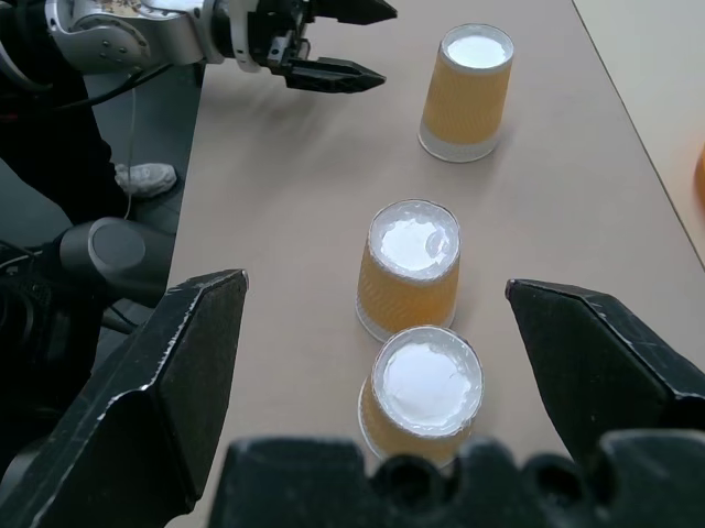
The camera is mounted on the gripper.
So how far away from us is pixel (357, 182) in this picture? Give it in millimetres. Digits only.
357
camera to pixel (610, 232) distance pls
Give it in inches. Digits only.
12.9
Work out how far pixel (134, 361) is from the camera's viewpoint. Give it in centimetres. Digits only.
6.0
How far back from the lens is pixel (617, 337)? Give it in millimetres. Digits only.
67
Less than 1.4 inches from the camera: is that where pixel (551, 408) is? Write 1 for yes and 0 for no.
0
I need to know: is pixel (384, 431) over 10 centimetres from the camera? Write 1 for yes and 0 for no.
1
